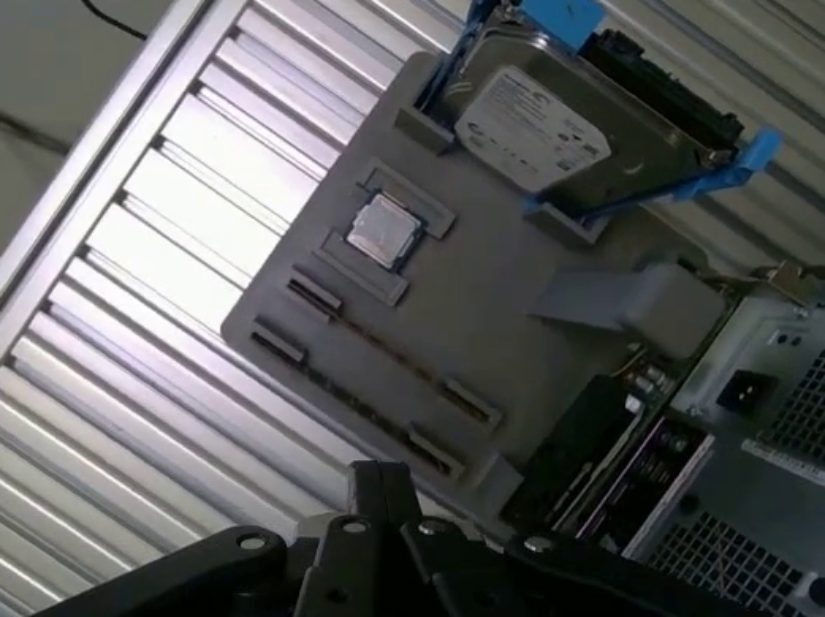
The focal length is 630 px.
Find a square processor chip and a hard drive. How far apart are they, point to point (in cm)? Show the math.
Square processor chip: at (382, 233), depth ≈ 35.2 cm
Hard drive: at (540, 132), depth ≈ 27.7 cm
Gap across the image ≈ 7.5 cm
Depth gap = 35.2 − 27.7 = 7.5 cm
Straight-line distance = √(gap across the image² + depth gap²) = √(7.5² + 7.5²) = 10.6 cm
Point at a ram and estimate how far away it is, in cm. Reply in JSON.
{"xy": [594, 456], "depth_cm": 29.6}
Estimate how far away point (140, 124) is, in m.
0.37
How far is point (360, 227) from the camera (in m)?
0.35
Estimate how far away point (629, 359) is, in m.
0.33
